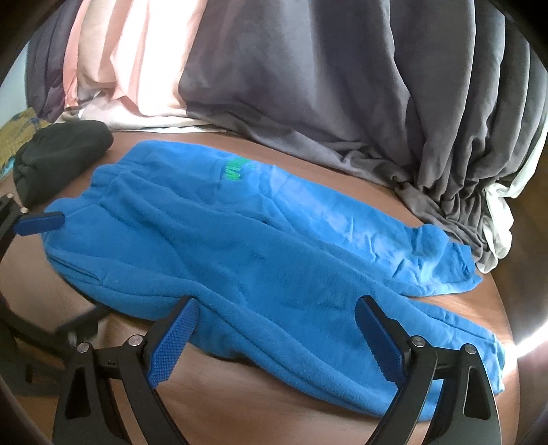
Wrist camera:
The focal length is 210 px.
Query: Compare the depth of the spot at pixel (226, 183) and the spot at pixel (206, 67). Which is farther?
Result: the spot at pixel (206, 67)
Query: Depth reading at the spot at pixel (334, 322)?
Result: 15cm
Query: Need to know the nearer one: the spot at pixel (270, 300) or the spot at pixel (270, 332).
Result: the spot at pixel (270, 332)
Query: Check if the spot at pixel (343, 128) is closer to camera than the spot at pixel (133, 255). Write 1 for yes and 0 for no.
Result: 0
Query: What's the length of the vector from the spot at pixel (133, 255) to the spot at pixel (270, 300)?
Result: 12cm
